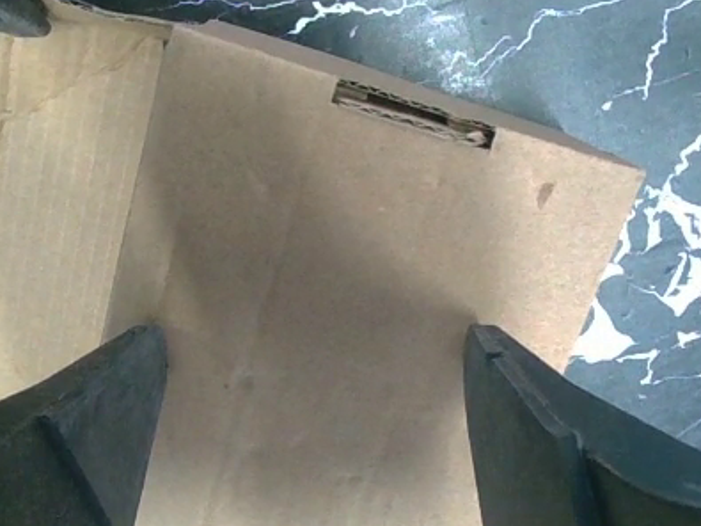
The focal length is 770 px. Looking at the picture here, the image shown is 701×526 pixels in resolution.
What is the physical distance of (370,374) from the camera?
0.501 ft

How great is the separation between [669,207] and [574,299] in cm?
6.5

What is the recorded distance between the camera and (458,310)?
0.489ft

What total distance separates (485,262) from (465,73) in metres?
0.060

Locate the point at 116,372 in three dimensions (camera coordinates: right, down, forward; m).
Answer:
(-0.036, 0.017, 0.120)

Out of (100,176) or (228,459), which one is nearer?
(228,459)

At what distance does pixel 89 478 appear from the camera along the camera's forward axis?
10.6 cm

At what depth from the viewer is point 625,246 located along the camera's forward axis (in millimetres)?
199

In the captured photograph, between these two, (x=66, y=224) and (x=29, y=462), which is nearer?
(x=29, y=462)

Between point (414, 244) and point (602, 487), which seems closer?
point (602, 487)

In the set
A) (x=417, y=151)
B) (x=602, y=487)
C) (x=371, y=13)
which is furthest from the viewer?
(x=371, y=13)

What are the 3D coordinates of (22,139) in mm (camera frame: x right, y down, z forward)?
(-79, -30, 185)

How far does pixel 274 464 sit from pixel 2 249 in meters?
0.092

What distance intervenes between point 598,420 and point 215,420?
0.085m

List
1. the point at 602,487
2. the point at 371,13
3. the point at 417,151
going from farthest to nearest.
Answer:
the point at 371,13
the point at 417,151
the point at 602,487

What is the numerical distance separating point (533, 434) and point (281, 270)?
6.4cm

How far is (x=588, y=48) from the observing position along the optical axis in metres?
0.184

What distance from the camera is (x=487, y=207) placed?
143mm

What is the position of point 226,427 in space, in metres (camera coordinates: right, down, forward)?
(-0.025, 0.033, 0.155)

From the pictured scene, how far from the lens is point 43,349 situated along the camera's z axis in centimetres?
20.1

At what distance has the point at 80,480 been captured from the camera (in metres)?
0.103

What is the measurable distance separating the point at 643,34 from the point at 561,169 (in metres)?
0.065

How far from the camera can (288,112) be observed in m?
0.137
